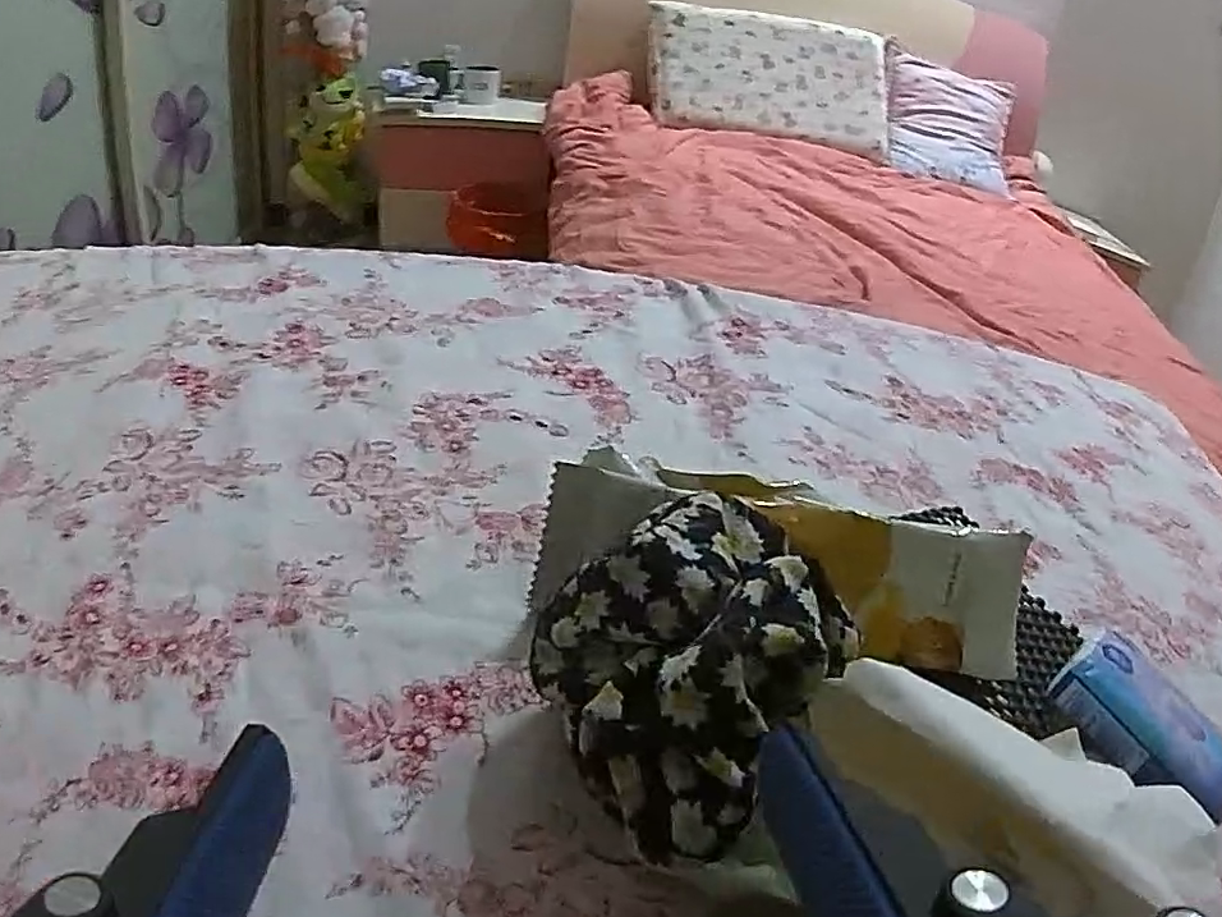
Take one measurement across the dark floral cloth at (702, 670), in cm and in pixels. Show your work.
Real span: about 6.6 cm
Edge pixels: (578, 771), (826, 571)
Apparent span = sqrt((826 - 578)^2 + (771 - 571)^2) = 319 px
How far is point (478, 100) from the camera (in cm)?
184.3
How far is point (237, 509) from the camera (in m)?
0.24
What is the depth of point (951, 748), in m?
0.13
